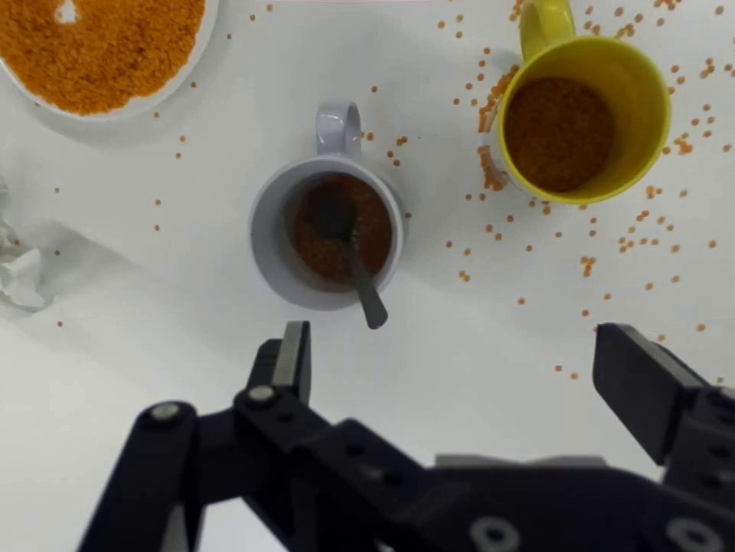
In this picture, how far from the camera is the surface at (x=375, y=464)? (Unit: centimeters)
8.6
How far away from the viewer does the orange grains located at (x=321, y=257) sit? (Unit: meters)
0.378
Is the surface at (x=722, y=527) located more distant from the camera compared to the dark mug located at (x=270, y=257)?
no
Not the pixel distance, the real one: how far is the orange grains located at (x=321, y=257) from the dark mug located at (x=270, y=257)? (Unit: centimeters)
7.1
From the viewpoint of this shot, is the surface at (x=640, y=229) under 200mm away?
no
